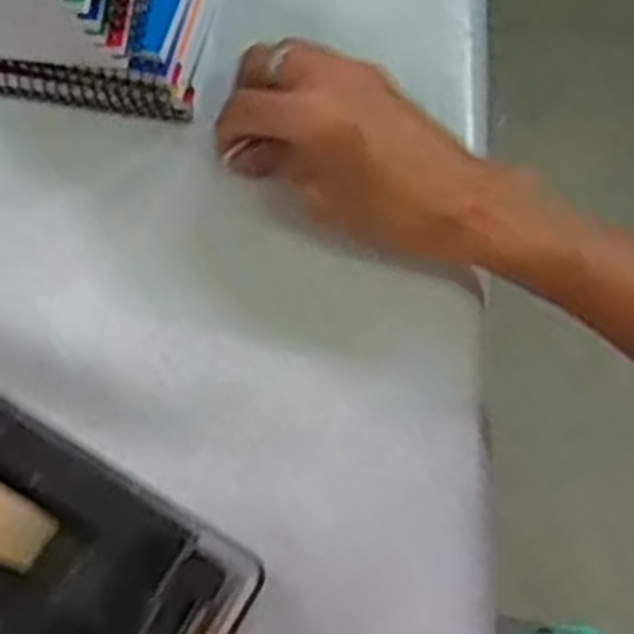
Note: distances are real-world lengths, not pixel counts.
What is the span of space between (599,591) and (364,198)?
100.7 cm

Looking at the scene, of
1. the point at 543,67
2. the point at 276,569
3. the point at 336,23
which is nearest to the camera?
the point at 276,569

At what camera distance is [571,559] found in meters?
1.256

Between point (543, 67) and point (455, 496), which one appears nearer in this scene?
point (455, 496)

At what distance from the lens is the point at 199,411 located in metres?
0.417

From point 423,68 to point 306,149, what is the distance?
4.80 inches

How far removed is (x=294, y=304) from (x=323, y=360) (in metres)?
0.029

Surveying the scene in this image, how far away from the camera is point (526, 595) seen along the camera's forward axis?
1.259 m

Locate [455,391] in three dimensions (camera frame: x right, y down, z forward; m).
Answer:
(0.059, 0.032, 0.424)

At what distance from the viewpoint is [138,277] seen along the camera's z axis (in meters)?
0.438

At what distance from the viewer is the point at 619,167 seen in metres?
1.531

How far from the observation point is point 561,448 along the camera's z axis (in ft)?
4.109

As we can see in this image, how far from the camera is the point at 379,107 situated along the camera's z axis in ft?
1.295

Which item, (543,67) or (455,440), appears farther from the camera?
(543,67)

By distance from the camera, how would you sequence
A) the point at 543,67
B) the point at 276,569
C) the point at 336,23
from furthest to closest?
the point at 543,67, the point at 336,23, the point at 276,569

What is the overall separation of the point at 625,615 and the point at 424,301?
3.151 ft

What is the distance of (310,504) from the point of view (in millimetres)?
408

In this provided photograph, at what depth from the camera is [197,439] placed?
0.415 meters

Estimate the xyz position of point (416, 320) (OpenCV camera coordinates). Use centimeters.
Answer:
(4.3, 0.1, 43.2)

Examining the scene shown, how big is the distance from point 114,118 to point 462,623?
0.282 meters

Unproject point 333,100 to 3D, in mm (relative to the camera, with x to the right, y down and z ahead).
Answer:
(6, -87, 391)

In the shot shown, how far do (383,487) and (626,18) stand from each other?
48.51 inches
